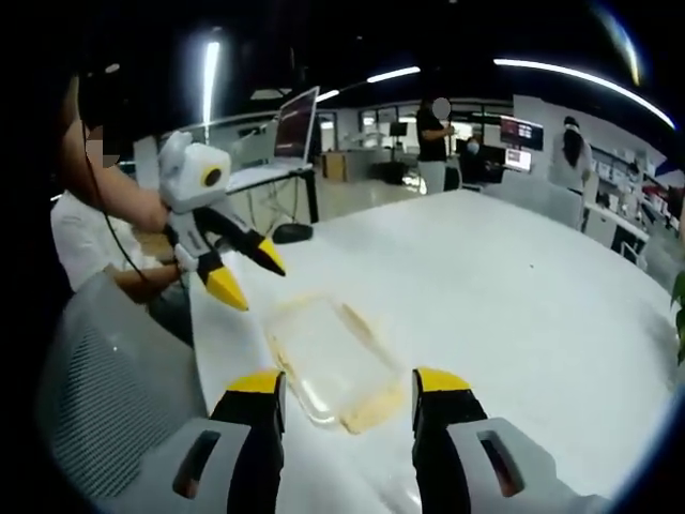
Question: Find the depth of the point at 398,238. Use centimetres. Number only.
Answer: 51.7

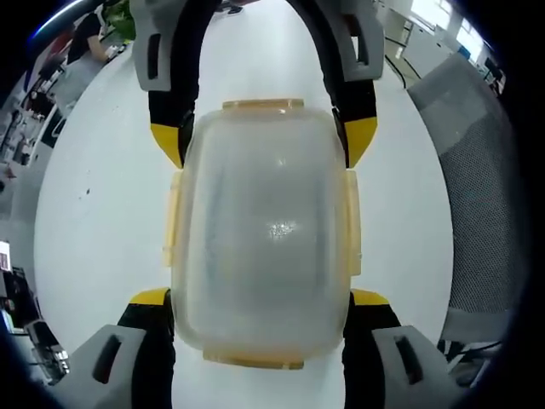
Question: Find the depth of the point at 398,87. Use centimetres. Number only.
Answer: 20.9

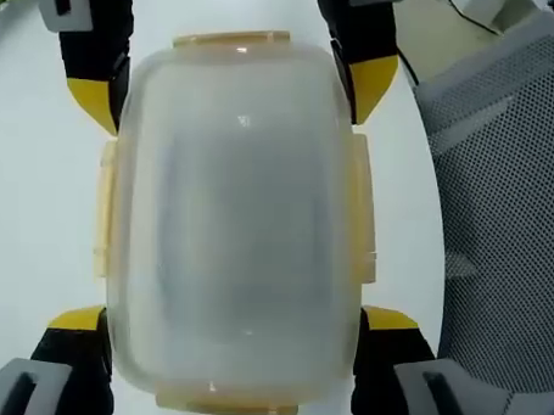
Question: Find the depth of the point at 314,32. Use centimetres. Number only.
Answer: 19.6

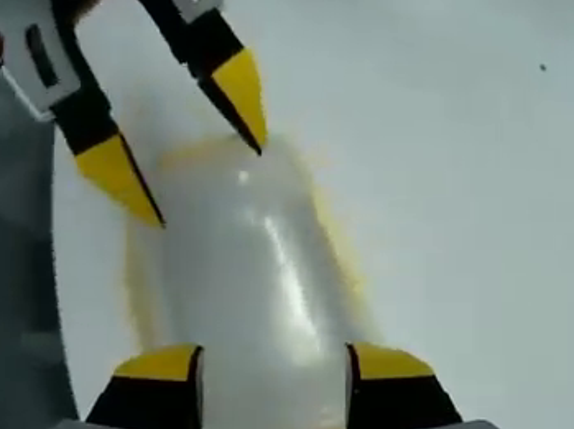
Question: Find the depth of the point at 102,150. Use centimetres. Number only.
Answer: 13.0

